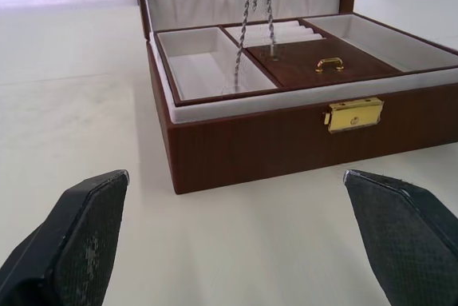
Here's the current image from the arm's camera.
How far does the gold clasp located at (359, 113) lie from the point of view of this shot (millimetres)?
around 189 mm
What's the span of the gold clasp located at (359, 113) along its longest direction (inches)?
around 1.4 in
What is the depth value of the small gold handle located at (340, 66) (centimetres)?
around 20.7 cm
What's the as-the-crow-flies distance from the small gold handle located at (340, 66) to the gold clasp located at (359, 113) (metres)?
around 0.038 m
